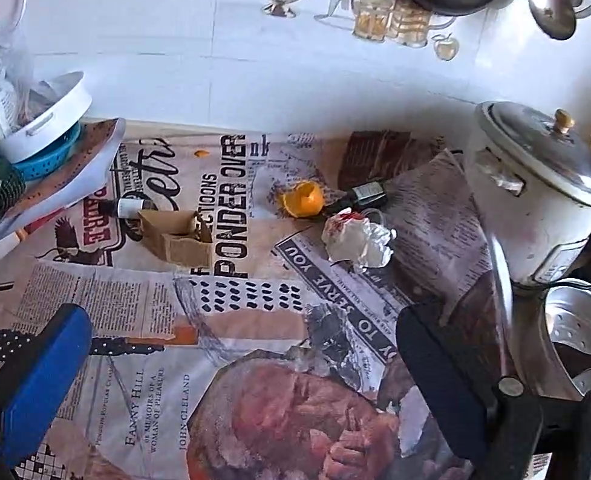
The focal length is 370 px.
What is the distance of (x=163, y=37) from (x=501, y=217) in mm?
546

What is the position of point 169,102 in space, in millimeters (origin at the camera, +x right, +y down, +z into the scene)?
(-206, -227, 559)

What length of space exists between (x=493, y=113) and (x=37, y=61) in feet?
2.357

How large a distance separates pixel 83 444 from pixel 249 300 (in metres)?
0.237

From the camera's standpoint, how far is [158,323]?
0.368m

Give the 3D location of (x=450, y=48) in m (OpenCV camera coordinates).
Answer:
(0.266, -0.301, 0.514)

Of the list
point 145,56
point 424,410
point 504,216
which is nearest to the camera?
point 424,410

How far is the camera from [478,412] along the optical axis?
0.231 ft

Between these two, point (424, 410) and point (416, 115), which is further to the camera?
point (416, 115)

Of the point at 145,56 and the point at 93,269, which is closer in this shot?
the point at 93,269

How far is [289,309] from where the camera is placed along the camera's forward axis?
416 mm

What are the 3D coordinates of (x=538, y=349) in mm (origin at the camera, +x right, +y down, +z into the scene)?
(308, 142, 380)

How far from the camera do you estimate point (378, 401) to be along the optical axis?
1.159 ft

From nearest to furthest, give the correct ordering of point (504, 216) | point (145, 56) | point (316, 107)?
point (504, 216)
point (145, 56)
point (316, 107)

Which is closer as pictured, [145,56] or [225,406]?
[225,406]

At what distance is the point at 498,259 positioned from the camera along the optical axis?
43.5 centimetres

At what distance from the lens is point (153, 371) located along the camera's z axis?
0.330 metres

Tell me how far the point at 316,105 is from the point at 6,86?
0.486m

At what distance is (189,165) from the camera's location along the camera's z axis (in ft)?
1.879

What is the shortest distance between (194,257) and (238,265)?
0.057 m

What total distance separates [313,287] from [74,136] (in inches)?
16.71

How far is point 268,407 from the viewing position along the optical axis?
33.0 cm

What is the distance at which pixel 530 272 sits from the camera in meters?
0.433
